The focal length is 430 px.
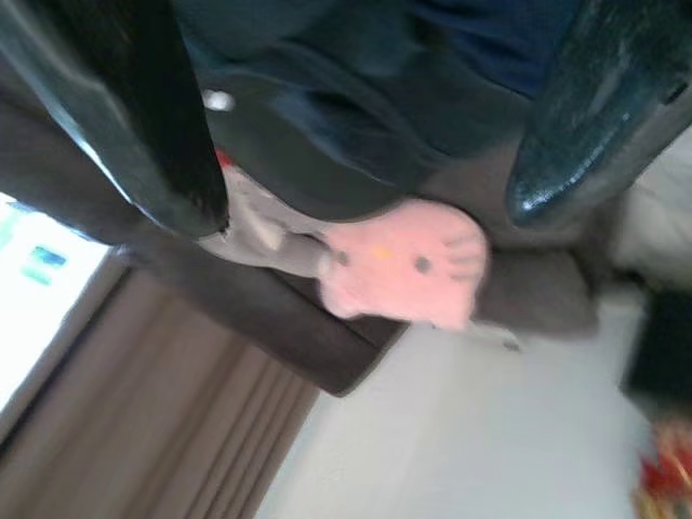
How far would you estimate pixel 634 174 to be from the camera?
7.4 cm

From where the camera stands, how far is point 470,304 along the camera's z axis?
959 millimetres

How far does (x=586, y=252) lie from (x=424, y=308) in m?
0.363

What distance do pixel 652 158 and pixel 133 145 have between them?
0.082 meters

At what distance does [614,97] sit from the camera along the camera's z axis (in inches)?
2.60

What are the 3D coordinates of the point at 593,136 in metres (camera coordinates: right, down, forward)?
(0.041, -0.021, 0.071)

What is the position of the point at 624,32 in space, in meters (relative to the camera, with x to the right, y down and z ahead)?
(0.041, -0.034, 0.064)

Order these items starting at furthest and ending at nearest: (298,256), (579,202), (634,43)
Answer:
(298,256) > (579,202) > (634,43)

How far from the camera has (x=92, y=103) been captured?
0.060m

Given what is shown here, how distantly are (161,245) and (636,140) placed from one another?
1058 mm

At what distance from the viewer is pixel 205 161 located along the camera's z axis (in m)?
0.090

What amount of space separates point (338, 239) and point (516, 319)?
44.1cm

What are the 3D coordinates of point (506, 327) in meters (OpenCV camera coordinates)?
(0.382, 0.152, 1.029)

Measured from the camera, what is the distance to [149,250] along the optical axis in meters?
1.008

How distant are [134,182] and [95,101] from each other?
1.6 cm

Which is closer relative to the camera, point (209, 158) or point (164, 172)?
point (164, 172)

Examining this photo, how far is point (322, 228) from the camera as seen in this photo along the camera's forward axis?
953 millimetres

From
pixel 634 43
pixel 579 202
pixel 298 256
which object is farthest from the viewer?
pixel 298 256

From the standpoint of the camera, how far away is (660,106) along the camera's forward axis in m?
0.061

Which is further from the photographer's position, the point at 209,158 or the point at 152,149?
the point at 209,158

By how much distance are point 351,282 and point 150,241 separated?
47.2cm

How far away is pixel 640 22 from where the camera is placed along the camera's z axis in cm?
6.2
